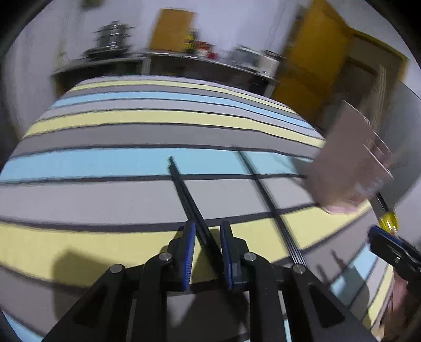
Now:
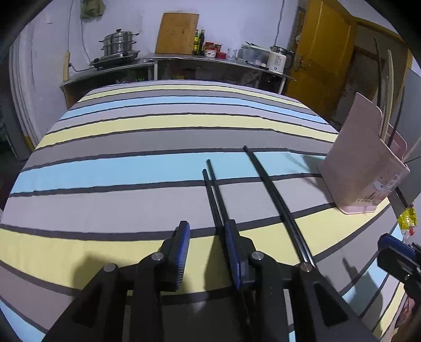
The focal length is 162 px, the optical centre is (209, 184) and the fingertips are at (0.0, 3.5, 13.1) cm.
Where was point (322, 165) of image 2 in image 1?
[308, 167]
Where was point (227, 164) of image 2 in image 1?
[217, 161]
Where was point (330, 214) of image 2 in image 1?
[314, 213]
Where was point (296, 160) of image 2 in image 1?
[282, 162]
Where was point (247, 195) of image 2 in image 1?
[235, 191]
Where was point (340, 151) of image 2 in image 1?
[326, 155]
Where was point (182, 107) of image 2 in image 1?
[173, 104]
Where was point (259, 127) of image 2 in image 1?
[248, 128]
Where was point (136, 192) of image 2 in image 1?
[130, 184]
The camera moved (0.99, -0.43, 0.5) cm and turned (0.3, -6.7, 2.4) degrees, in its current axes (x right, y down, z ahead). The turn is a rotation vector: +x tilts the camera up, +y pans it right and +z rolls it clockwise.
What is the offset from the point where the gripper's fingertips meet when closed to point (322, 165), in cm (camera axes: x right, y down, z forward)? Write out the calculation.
Match in image 1: (308, 167)
Lens distortion: too large to triangulate
Estimated depth ≈ 20.8 cm
Right of the camera ≈ 17.9 cm
Down from the camera ≈ -3.0 cm
Offset = (right, down, depth) - fingertips = (17.9, -3.0, 20.8) - (0.0, 3.5, 13.1) = (17.9, -6.5, 7.7) cm
Between the fingers? no
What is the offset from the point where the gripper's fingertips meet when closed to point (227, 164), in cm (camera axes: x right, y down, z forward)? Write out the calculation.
Match in image 1: (217, 161)
Lens distortion: small
Without the rotation = (217, 161) rotated by (-0.3, 6.7, -2.4) degrees = (235, 161)
Parallax in x = 235 - 227 = 8 px, too small to triangulate
Estimated depth ≈ 18.4 cm
Right of the camera ≈ 2.2 cm
Down from the camera ≈ -2.2 cm
Offset = (right, down, depth) - fingertips = (2.2, -2.2, 18.4) - (0.0, 3.5, 13.1) = (2.2, -5.7, 5.3) cm
Between the fingers? no
